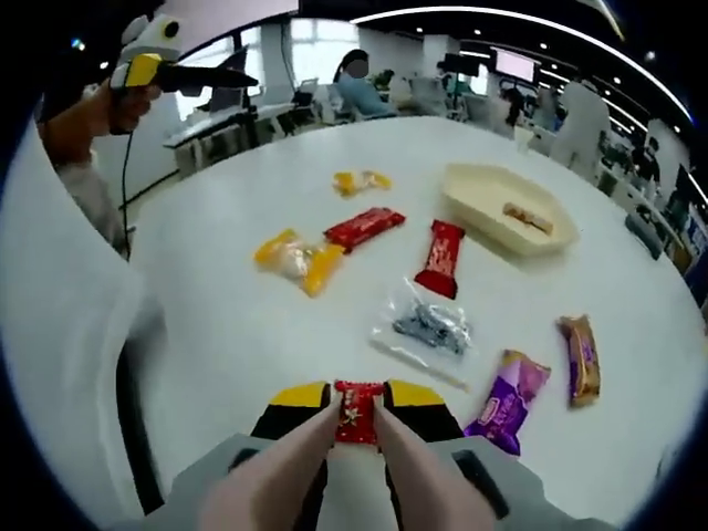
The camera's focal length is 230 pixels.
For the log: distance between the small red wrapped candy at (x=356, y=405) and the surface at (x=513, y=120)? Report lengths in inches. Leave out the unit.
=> 97.3
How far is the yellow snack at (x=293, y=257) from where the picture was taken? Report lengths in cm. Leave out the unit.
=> 19.5
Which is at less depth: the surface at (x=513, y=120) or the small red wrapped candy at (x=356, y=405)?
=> small red wrapped candy at (x=356, y=405)
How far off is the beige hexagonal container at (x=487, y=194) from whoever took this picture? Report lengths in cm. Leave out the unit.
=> 30.2
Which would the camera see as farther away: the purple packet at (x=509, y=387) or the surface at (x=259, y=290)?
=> surface at (x=259, y=290)
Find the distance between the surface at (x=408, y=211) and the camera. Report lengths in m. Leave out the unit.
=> 0.269
